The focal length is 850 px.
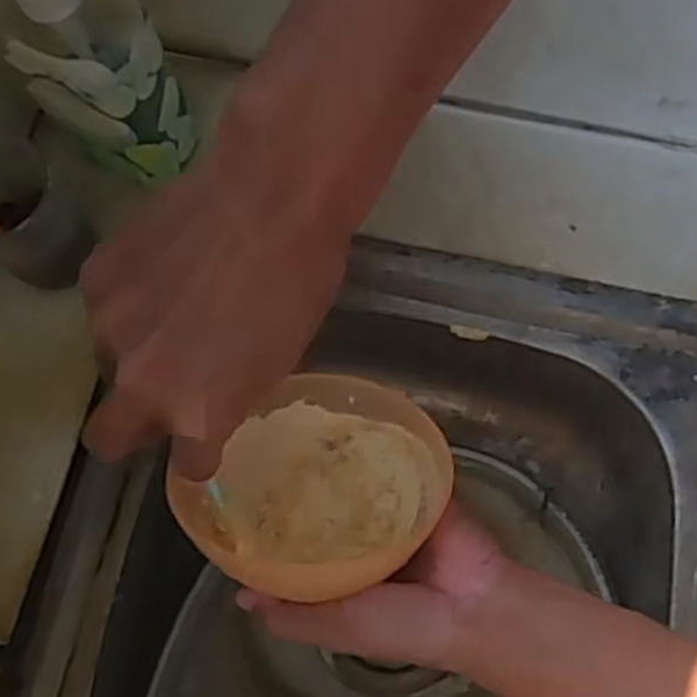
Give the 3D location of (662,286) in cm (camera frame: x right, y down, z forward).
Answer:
(19.8, -3.9, 52.1)

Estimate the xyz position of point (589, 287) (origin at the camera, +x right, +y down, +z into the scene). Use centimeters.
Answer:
(15.2, -3.8, 52.5)

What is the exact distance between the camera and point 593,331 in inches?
20.58

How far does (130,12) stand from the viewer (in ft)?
1.555

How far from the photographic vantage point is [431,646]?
0.376 meters

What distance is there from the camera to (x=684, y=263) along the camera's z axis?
0.524 m

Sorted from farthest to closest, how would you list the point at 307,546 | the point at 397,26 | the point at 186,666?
the point at 186,666 → the point at 307,546 → the point at 397,26

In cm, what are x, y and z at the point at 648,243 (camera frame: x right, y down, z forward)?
(19.2, -6.7, 53.1)

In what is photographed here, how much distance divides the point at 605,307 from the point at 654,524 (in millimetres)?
137

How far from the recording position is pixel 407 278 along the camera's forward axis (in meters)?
0.540

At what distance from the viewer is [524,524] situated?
0.601m

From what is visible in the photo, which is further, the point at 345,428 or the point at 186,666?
the point at 186,666

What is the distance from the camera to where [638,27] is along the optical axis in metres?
0.573

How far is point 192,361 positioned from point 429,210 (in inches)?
11.54

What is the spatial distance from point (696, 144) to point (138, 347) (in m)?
0.418

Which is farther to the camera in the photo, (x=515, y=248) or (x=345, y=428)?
(x=515, y=248)

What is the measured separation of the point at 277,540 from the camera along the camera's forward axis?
1.440 ft

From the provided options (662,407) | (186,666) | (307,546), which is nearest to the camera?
(307,546)

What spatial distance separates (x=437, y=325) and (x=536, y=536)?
0.173 m

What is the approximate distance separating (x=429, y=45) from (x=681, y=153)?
1.121 ft

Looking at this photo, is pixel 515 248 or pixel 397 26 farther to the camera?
pixel 515 248

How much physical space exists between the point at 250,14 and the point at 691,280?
0.348 metres

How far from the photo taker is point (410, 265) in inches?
21.25
